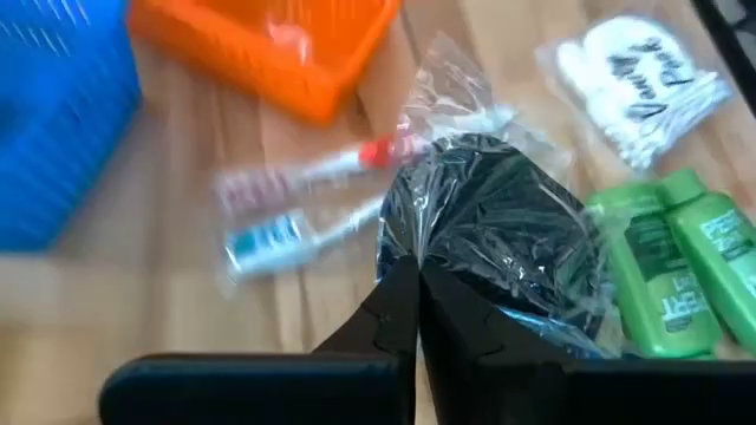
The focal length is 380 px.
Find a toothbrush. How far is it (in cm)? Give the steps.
Location: (277, 246)
Opposite edges: (297, 209), (314, 259)
Apparent size = √((314 − 297)² + (259 − 209)²) = 53 px
True size ≈ 2.2 cm
Distance = focal length × true size / apparent size = 380 × 2.2 / 53 = 15.8 cm
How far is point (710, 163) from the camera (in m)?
0.20
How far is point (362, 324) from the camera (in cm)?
6.7
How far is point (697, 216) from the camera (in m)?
0.17
